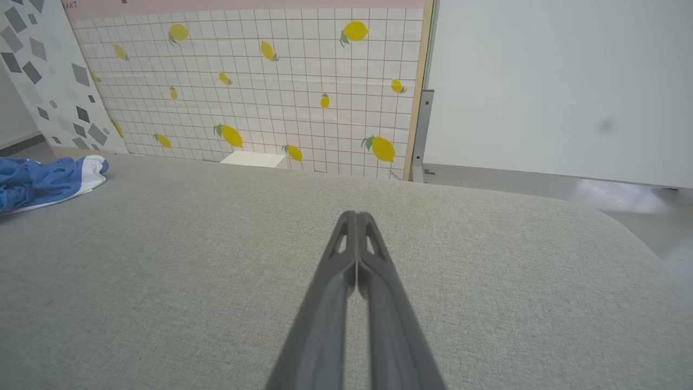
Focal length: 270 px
Input: distance from camera to pixel (80, 254)?
[1] 181 millimeters
[2] 493 millimeters
[3] 299 millimeters
[4] 813 millimeters
Output: [3]
Input: Which is closer: pixel (292, 245), pixel (82, 185)?
[1] pixel (292, 245)
[2] pixel (82, 185)
Output: [1]
Input: What's the distance from my viewpoint to pixel (136, 86)?
[1] 3559 millimeters
[2] 1892 millimeters
[3] 6693 millimeters
[4] 1006 millimeters
Output: [4]
